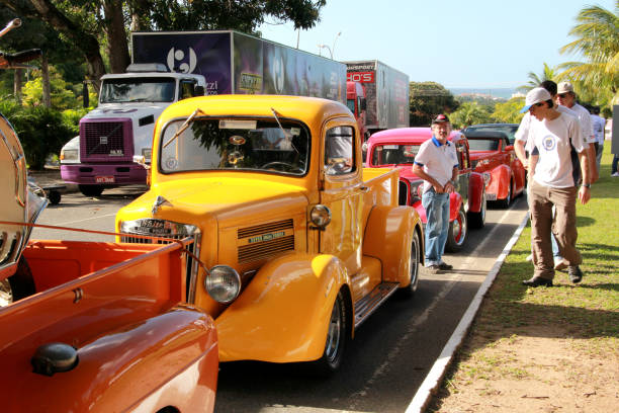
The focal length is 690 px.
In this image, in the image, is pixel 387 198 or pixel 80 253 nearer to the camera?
pixel 80 253

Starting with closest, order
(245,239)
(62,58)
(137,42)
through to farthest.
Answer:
(245,239) < (137,42) < (62,58)

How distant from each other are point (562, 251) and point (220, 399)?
4324mm

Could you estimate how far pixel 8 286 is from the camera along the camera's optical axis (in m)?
3.69

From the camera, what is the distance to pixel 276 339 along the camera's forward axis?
4.27 metres

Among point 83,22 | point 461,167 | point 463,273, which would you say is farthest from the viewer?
point 83,22

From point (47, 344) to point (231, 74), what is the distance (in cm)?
1547

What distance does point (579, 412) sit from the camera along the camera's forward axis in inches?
166

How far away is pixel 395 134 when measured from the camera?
1080 cm

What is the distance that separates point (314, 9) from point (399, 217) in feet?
63.8

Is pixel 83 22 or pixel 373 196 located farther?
pixel 83 22

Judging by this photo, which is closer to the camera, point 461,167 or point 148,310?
point 148,310

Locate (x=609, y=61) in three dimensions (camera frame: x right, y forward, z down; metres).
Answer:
(12.66, 29.16, -6.12)

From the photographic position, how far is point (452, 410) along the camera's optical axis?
425cm

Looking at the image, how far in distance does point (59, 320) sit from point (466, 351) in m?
3.54

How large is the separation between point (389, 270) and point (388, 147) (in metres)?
4.30

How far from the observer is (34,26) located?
36625 mm

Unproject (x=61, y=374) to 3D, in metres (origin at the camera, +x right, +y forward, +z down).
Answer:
(-0.85, 2.36, 0.57)

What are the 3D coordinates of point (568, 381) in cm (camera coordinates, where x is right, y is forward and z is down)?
(178, 473, 119)

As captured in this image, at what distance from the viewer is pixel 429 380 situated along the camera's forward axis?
4.62 meters

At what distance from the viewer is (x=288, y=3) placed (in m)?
24.3

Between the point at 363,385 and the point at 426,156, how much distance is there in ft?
13.0

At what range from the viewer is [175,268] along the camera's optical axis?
335 cm
